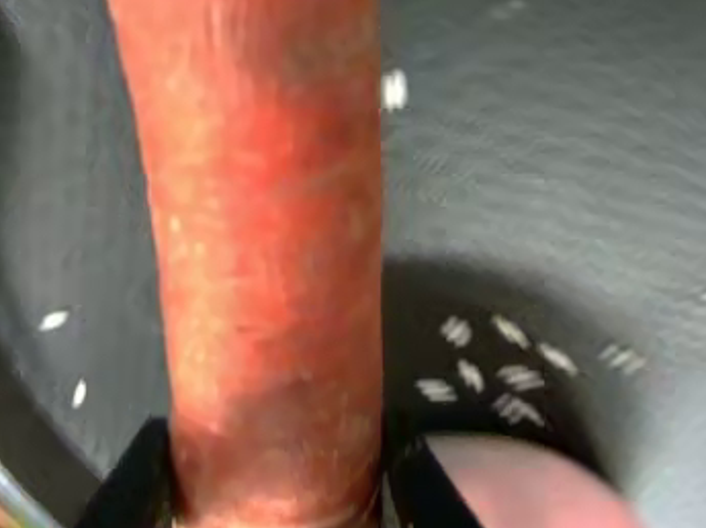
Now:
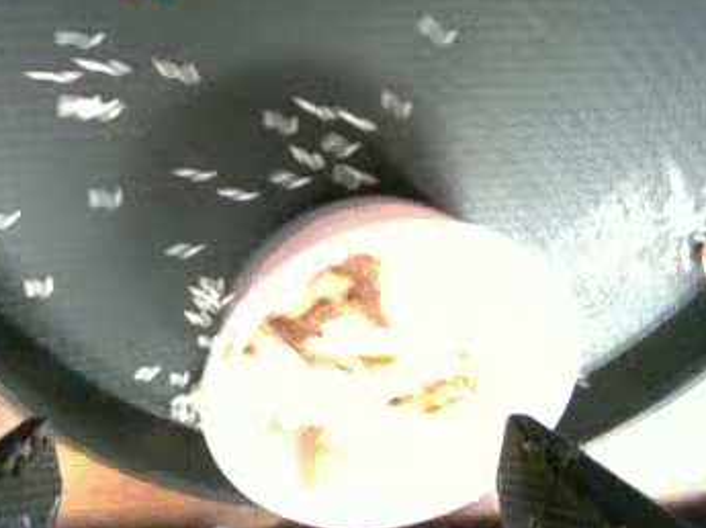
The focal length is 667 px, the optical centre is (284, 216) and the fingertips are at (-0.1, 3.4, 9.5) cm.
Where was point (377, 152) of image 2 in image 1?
[562, 395]
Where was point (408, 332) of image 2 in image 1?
out of view
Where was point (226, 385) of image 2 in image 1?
out of view
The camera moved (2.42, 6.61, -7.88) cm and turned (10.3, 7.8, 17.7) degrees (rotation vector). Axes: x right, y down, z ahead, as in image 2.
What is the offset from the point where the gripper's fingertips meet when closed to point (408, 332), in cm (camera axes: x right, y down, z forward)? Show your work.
In image 1: out of view, so can't triangulate
Depth by eye: about 23.0 cm
Right of the camera = (x - centre x) * depth / focal length = (408 - 284) * 23.0 / 667 = 4.3 cm
Down from the camera = (y - centre y) * depth / focal length = (332 - 216) * 23.0 / 667 = 4.0 cm
Offset = (right, down, depth) - fingertips = (4.3, 4.0, 23.0) - (-0.1, 3.4, 9.5) = (4.4, 0.6, 13.5) cm
Is that point where the fingertips would close? no
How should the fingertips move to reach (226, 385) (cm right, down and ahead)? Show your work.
In image 1: out of view, so can't triangulate
Depth by eye: about 21.1 cm
Right of the camera = (x - centre x) * depth / focal length = (226 - 284) * 21.1 / 667 = -1.8 cm
Down from the camera = (y - centre y) * depth / focal length = (385 - 216) * 21.1 / 667 = 5.3 cm
Offset = (right, down, depth) - fingertips = (-1.8, 5.3, 21.1) - (-0.1, 3.4, 9.5) = (-1.7, 1.9, 11.6) cm
Is that point where the fingertips would close? no
